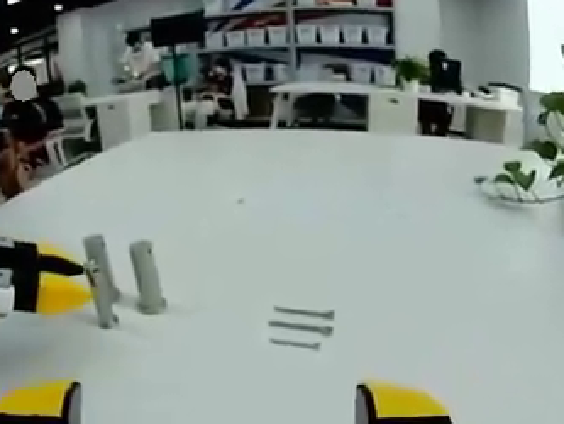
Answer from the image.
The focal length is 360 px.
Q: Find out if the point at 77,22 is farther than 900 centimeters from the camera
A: Nope
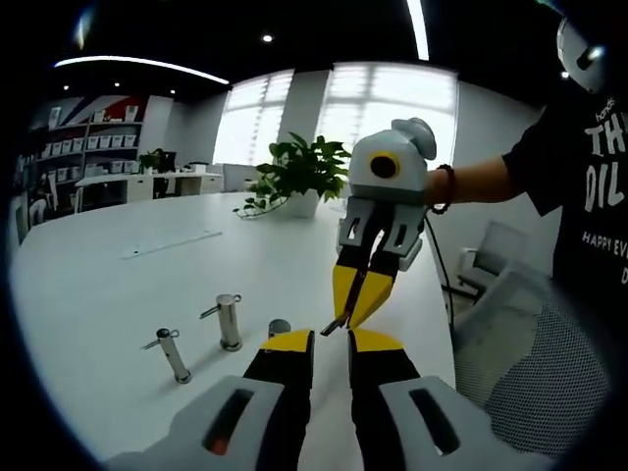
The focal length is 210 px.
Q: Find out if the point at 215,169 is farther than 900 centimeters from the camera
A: Nope
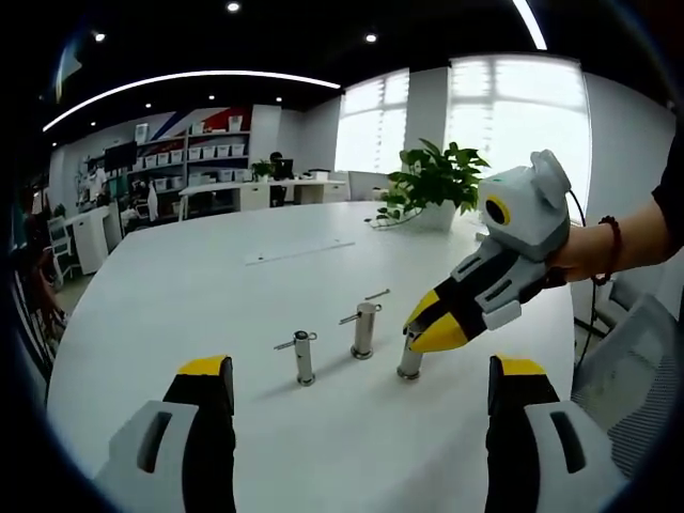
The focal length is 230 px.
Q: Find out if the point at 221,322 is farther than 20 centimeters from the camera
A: Yep
